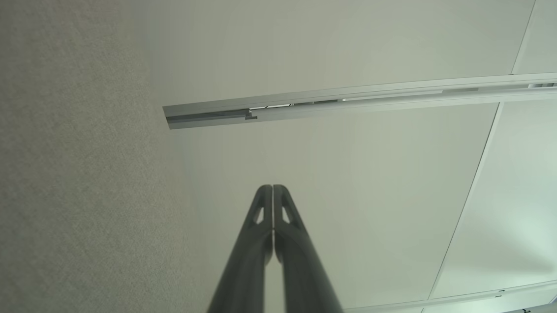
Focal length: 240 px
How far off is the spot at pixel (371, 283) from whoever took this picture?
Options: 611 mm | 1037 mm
1037 mm
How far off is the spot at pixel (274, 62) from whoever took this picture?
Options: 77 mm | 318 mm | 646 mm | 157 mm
646 mm
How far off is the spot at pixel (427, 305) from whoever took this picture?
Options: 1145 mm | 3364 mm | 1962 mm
1145 mm
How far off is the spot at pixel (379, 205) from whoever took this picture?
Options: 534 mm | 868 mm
868 mm
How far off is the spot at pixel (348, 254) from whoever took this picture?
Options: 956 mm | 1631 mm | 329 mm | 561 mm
956 mm
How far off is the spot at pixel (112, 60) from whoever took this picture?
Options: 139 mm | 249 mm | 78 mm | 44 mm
249 mm
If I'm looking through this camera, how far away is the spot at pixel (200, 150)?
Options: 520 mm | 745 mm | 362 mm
745 mm
